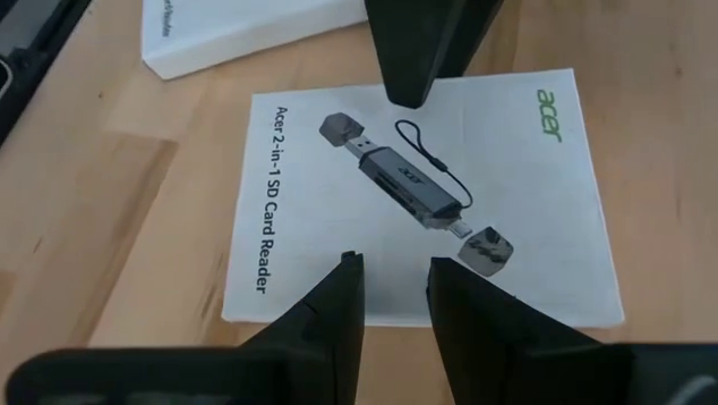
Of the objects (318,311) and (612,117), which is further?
(612,117)

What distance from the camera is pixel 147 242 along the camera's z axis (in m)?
0.121

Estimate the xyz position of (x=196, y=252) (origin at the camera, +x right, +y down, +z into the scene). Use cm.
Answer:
(-5.2, 1.6, 11.7)

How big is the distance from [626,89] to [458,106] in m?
0.054

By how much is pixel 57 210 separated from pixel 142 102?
0.158ft

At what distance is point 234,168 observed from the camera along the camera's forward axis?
0.407 feet

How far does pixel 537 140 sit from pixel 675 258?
48 millimetres

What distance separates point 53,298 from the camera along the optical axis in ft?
0.394

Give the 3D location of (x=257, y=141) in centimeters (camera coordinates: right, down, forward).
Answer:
(-3.3, -2.0, 12.1)

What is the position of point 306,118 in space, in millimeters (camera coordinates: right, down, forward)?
(-17, -28, 122)

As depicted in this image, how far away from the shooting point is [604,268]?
88 mm

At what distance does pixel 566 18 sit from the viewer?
123 mm

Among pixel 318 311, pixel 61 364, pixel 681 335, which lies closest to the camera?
pixel 61 364

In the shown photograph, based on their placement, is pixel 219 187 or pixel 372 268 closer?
pixel 372 268

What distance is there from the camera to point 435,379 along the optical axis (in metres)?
0.095

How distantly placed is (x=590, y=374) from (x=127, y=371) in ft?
0.158

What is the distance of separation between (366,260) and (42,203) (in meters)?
0.120

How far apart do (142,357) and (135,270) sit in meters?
0.099

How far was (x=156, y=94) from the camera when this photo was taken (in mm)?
140

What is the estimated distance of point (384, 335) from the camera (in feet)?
0.328

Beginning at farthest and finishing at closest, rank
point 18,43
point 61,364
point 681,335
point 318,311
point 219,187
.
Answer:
1. point 18,43
2. point 219,187
3. point 681,335
4. point 318,311
5. point 61,364

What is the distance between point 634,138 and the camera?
0.107 meters
